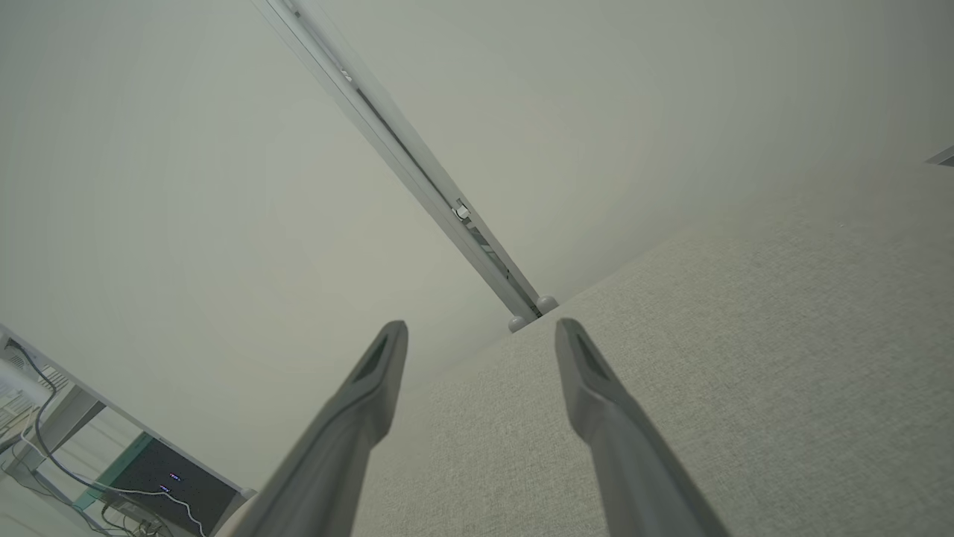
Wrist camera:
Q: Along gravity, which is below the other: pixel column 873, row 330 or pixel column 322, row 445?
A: Pixel column 873, row 330.
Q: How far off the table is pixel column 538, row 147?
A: Roughly 135 mm.
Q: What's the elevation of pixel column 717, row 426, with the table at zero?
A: Roughly 0 mm.
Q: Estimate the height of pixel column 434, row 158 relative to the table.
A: Roughly 223 mm.
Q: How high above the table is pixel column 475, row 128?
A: Roughly 221 mm.
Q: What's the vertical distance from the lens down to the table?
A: Roughly 214 mm.
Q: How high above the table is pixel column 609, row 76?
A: Roughly 162 mm.
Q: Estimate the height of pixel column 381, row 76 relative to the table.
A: Roughly 369 mm.
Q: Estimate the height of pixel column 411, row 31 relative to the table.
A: Roughly 387 mm.
